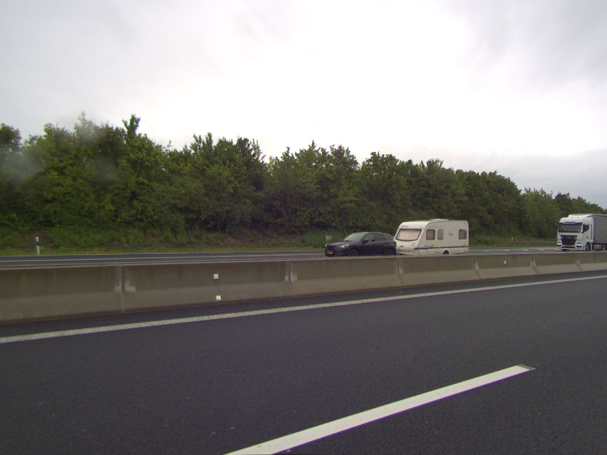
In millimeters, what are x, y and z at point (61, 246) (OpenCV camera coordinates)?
(-16177, 1234, 24202)

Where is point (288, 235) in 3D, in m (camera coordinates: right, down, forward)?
(-1.57, 0.78, 38.43)

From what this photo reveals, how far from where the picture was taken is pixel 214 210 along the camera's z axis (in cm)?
3293

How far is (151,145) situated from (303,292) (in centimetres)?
2903

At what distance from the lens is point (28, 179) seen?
25864mm

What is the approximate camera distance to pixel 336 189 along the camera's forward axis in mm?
45266

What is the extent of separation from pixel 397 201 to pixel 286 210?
60.4 ft

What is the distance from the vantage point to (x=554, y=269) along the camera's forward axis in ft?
49.4

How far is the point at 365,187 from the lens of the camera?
48463mm

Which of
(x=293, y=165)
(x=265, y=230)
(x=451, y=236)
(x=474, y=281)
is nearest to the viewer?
(x=474, y=281)

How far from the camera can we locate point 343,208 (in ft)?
144

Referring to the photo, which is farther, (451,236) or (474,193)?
(474,193)

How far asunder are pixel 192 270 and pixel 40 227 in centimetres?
2475

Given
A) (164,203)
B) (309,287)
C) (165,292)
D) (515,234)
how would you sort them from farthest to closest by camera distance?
(515,234) → (164,203) → (309,287) → (165,292)

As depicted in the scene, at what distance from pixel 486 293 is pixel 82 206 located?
90.5 ft

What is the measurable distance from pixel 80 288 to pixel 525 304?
8547 mm

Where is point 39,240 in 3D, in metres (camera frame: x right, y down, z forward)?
(-17.85, 0.88, 24.39)

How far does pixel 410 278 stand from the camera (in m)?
10.6

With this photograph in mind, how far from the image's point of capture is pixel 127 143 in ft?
106

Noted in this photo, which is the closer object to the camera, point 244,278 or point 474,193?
point 244,278

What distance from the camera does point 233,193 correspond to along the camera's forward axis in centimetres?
3695

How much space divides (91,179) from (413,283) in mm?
28139

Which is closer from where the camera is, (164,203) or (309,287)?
(309,287)
